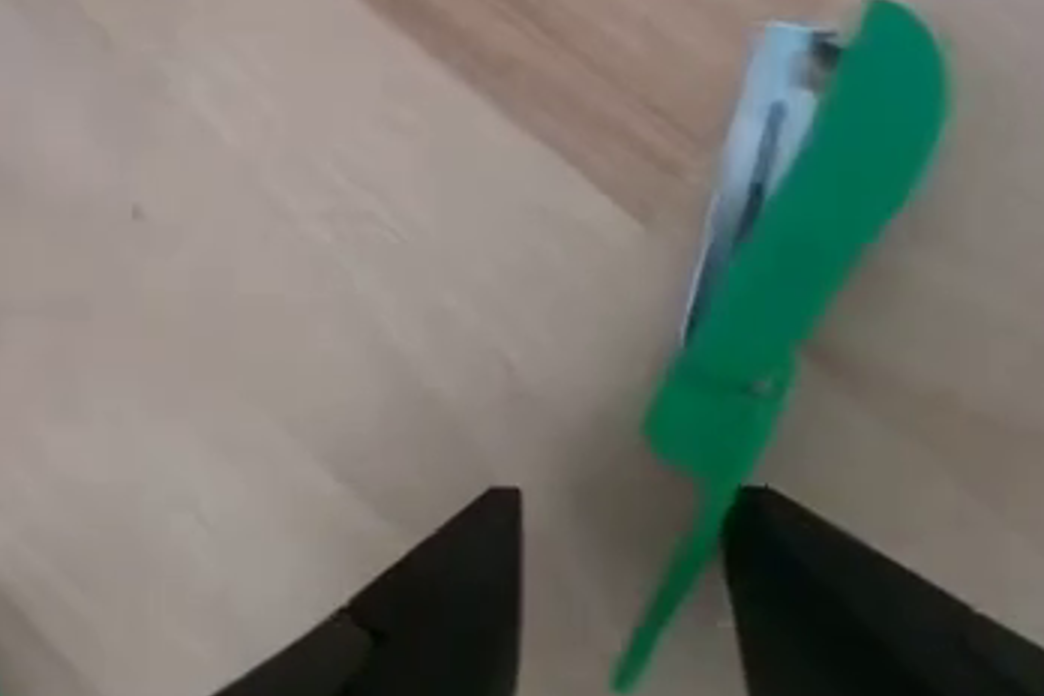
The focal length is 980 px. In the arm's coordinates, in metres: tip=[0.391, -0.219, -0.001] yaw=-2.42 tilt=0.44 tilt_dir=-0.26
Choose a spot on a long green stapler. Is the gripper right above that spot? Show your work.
Long green stapler: pixel (841, 106)
Going straight down, the gripper lands at: (628, 526)
Error right in the image ≈ 0.023 m
Error up in the image ≈ 0.046 m
Image right, in the arm's axes = (cos(yaw), sin(yaw)) = (cos(-2.42), sin(-2.42)) = (-0.751, -0.661)
Image up, in the arm's axes = (-sin(yaw), cos(yaw)) = (0.661, -0.751)
Move = error right × image right + error up × image up = 0.023 × (-0.751, -0.661) + 0.046 × (0.661, -0.751) = (0.013, -0.050) m
Target = tip + move = (0.391, -0.219) + (0.013, -0.050) = (0.404, -0.269) m
Distance to move = √(0.013² + (-0.050)²) = 0.052 m
Lined up (within 0.02 m)? 0.052 ≥ 0.02, so no
